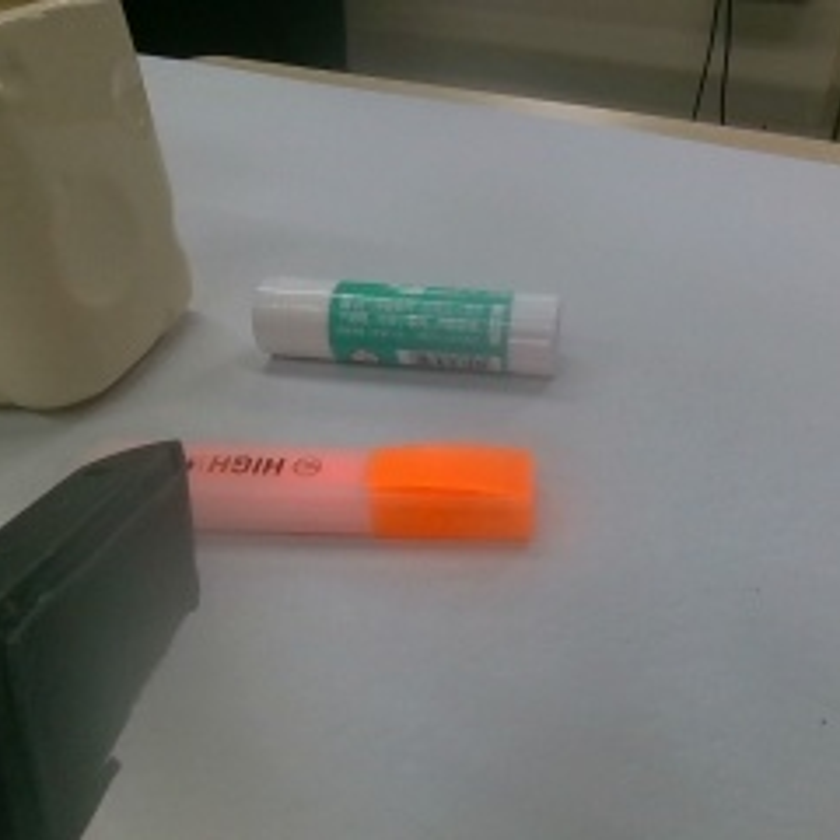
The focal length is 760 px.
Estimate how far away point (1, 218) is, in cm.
18.8
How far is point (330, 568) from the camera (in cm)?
18.1
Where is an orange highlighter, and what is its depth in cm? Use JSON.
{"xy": [425, 491], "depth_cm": 18.2}
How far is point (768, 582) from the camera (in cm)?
17.5
